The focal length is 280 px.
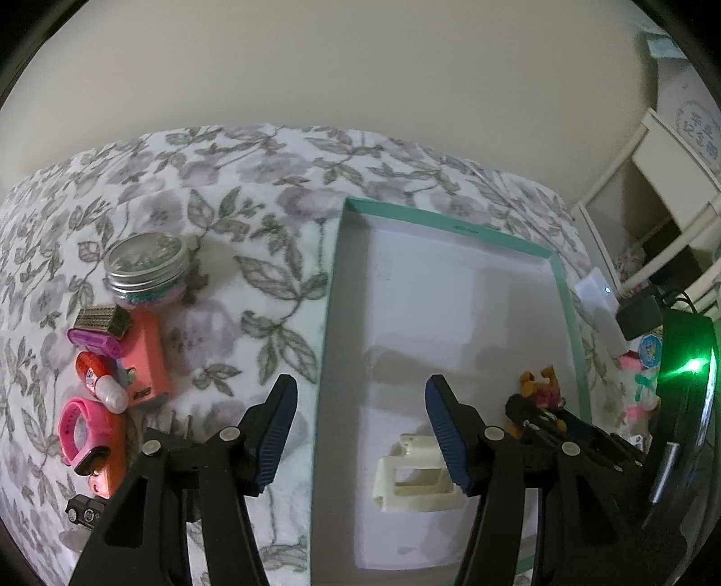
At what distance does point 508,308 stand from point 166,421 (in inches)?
11.71

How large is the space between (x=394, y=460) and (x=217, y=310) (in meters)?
0.160

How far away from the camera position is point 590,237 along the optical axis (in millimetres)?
376

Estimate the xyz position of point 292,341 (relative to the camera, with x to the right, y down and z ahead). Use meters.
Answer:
(-0.047, 0.022, 0.190)

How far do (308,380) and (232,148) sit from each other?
287 millimetres

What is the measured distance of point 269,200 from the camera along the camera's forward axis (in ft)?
0.777

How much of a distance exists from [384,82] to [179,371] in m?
0.386

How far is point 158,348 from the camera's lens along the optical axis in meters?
0.157

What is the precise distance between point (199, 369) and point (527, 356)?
26.9 centimetres

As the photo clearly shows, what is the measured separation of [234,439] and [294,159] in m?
0.294

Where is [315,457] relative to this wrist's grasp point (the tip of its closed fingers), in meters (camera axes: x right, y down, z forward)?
(-0.027, 0.056, 0.022)

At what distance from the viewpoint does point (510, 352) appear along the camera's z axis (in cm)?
21.5

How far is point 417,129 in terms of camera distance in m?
0.324

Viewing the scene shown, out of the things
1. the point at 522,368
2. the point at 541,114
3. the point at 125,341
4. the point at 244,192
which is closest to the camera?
the point at 125,341

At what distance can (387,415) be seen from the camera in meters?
0.177

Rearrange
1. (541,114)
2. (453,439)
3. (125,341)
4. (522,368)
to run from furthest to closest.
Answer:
(541,114)
(522,368)
(125,341)
(453,439)

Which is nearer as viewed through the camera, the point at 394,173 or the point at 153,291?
the point at 153,291

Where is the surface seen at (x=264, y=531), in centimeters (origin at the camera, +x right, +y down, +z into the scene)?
(-6.2, 14.3, 12.9)

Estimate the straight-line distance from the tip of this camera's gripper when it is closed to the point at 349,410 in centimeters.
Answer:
5.4

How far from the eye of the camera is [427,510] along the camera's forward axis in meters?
0.126

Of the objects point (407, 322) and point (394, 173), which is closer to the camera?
point (407, 322)

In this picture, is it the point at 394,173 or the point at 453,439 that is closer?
the point at 453,439

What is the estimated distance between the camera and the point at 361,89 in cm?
27.5

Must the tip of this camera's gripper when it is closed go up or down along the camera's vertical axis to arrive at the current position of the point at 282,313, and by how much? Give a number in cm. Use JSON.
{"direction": "up", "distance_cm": 3.2}

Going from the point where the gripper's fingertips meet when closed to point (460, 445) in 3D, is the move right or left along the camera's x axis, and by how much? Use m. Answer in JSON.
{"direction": "right", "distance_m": 0.032}

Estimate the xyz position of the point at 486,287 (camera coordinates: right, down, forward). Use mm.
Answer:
(119, -21, 239)

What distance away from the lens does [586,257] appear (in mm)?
320
